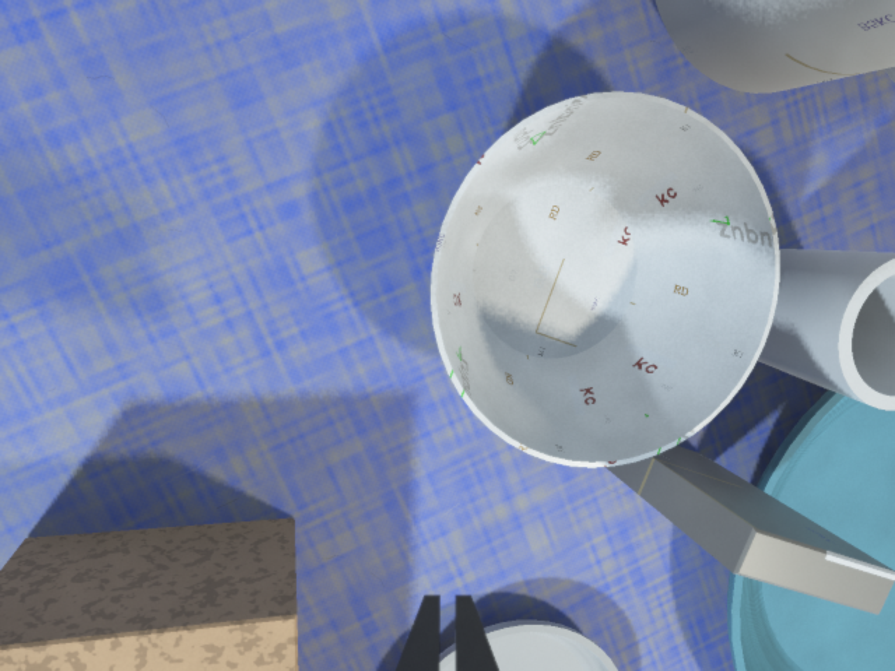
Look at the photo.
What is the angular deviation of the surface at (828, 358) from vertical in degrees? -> about 2 deg
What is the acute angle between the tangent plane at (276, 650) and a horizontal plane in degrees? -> about 0 deg
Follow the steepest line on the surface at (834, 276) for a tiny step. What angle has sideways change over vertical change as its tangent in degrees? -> about 2 deg
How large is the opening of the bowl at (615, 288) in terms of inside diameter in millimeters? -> about 106 mm
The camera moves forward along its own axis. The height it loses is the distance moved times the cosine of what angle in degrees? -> about 17 deg
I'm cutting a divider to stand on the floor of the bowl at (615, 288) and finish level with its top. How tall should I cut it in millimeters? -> about 46 mm
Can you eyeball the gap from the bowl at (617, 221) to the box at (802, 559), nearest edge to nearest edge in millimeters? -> about 4 mm
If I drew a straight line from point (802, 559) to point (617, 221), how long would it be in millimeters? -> about 124 mm
